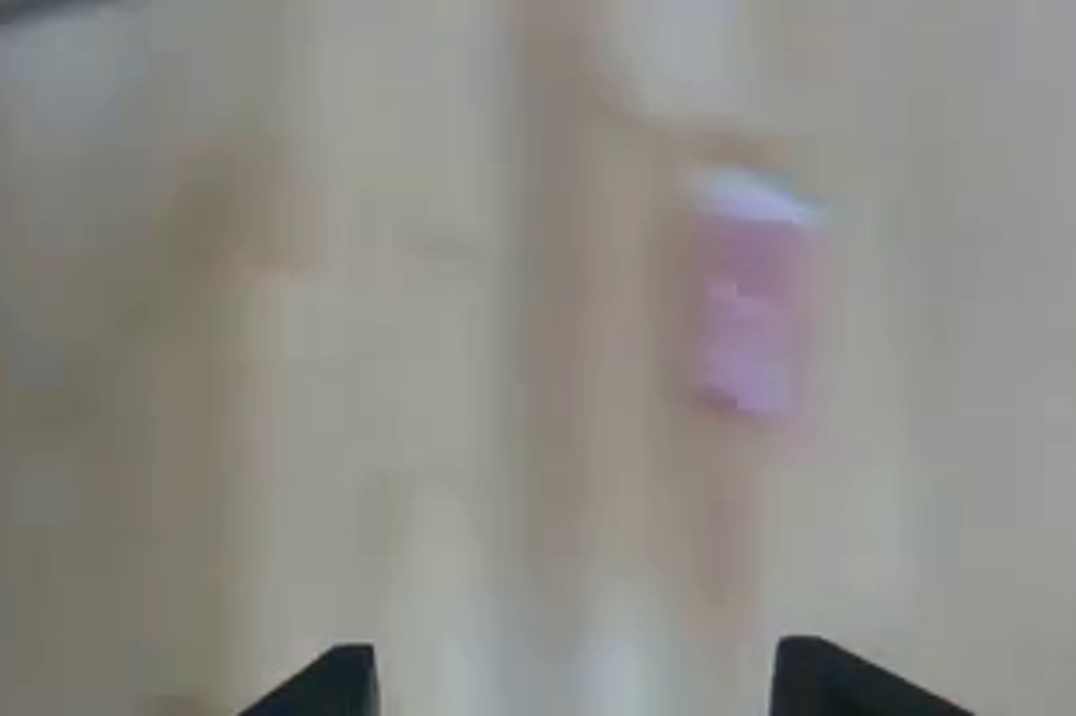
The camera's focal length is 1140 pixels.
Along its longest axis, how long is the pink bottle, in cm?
About 7.3 centimetres, I think.

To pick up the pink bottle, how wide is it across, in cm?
My estimate is 3.1 centimetres.

